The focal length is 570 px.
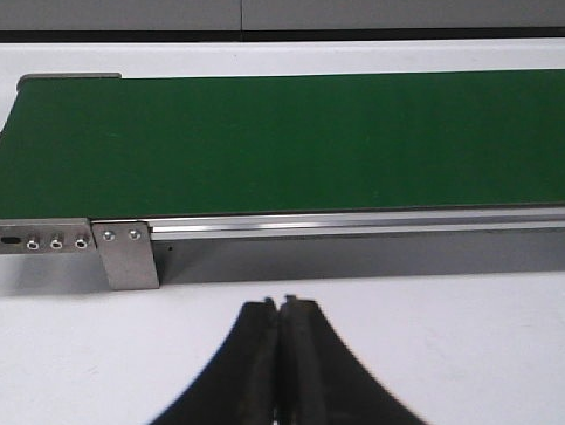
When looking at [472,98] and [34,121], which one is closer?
[34,121]

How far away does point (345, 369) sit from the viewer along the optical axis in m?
0.090

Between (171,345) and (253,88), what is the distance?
8.05 inches

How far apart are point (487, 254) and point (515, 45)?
307mm

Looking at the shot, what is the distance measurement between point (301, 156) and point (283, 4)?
0.266m

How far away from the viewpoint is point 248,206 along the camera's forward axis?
361 millimetres

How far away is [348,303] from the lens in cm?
39.7

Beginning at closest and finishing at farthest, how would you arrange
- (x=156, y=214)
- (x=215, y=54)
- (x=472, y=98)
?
(x=156, y=214), (x=472, y=98), (x=215, y=54)

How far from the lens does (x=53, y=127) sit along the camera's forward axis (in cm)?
40.8

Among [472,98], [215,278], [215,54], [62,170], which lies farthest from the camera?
[215,54]

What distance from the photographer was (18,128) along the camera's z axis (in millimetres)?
406

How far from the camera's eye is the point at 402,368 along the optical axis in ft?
1.200

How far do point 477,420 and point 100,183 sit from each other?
0.275 meters

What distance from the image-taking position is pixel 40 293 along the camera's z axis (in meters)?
0.394

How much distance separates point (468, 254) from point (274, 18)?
1.089 feet

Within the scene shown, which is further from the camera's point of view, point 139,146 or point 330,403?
point 139,146

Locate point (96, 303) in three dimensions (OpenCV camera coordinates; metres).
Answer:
(-0.126, 0.062, 0.389)

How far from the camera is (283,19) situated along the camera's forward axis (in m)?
0.611

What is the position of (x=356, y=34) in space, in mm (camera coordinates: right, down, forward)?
(81, -195, 629)

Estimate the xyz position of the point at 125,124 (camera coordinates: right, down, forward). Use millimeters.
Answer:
(-113, -63, 412)

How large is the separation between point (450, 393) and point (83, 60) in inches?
18.23

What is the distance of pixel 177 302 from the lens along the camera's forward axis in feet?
1.287

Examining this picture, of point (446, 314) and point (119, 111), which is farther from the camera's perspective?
point (119, 111)
